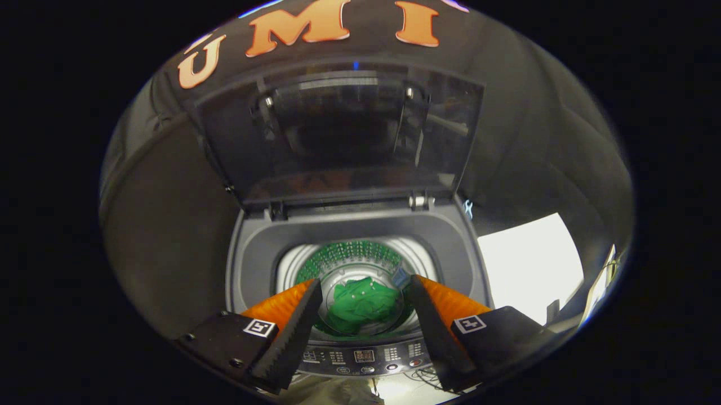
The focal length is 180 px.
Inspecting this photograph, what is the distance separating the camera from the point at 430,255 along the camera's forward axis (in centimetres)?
30.9

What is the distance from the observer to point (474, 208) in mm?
1051

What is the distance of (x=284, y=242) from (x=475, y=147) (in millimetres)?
896

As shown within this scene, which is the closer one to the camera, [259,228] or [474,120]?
[474,120]

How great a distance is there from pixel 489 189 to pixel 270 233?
3.579 ft

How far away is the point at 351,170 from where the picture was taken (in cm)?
25.1

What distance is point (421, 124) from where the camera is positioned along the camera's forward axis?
204 millimetres

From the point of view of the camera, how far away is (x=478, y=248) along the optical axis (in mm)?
233

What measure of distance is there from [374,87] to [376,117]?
0.04 meters

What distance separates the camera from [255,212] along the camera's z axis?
0.28 metres

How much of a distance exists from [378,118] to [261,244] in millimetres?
276

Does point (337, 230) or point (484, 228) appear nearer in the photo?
point (337, 230)

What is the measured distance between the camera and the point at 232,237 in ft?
0.79

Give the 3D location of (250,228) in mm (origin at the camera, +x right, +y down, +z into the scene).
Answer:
(-188, 34, 263)

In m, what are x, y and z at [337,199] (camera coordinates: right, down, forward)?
(-0.042, -0.018, 0.288)

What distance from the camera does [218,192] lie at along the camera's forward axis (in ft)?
0.77

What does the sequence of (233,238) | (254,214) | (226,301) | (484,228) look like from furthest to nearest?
1. (484,228)
2. (254,214)
3. (233,238)
4. (226,301)

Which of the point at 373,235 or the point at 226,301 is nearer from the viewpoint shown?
the point at 226,301

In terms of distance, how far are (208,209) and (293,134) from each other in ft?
0.62

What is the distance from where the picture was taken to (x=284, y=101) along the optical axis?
0.16m

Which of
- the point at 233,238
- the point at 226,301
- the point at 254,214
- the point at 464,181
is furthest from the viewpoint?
the point at 464,181

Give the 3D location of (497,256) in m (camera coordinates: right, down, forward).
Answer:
(0.303, 0.122, 0.327)

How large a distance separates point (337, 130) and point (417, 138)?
10.3 cm
